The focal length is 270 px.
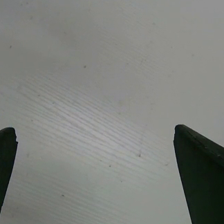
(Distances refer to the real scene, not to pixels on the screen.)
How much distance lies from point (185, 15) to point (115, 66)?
13.7 centimetres

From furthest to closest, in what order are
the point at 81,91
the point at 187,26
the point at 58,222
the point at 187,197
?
the point at 187,26, the point at 81,91, the point at 58,222, the point at 187,197

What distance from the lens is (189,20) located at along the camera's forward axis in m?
0.39

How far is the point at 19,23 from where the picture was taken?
30.7 centimetres

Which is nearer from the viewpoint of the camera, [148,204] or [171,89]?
[148,204]

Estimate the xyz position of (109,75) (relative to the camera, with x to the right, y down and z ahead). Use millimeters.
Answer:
(-3, -44, 332)

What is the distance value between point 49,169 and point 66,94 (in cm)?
8.5

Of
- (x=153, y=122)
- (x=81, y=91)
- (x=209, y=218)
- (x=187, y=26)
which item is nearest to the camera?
(x=209, y=218)

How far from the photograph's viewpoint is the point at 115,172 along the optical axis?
0.32m

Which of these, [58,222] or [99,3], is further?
[99,3]

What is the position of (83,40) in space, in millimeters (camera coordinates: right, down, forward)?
(-35, -87, 329)

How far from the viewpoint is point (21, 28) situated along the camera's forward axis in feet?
1.01

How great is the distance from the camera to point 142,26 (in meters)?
0.36

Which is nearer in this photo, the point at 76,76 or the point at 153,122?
the point at 76,76

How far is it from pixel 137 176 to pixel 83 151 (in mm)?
70

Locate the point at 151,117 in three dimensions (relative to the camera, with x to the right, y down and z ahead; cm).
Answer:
(4.9, 0.7, 34.1)

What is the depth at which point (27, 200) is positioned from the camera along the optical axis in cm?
28.2

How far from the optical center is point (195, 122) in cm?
36.1

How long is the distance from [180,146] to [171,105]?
0.22m

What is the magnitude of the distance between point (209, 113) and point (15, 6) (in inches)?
11.05

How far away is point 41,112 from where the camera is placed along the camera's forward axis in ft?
0.98

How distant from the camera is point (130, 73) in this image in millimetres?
342

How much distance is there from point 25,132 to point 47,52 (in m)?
0.10
